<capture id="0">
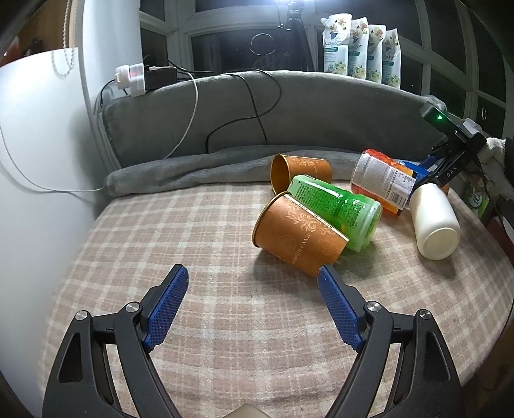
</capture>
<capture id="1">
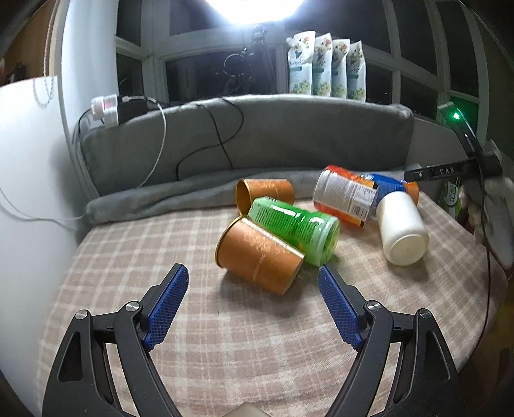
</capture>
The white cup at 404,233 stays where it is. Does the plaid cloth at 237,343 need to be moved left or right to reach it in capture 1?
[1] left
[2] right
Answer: [2] right
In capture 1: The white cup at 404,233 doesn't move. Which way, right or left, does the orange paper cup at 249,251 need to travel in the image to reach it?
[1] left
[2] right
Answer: [2] right
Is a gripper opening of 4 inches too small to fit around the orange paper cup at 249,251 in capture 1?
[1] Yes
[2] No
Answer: [2] No
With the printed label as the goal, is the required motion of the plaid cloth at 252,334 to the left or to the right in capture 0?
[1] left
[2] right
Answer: [2] right
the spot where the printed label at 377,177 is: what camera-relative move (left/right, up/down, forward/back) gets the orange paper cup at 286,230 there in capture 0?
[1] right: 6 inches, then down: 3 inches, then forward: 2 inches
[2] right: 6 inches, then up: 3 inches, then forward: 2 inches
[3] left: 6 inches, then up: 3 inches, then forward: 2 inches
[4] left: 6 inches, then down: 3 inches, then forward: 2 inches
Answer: [2] right: 6 inches, then up: 3 inches, then forward: 2 inches
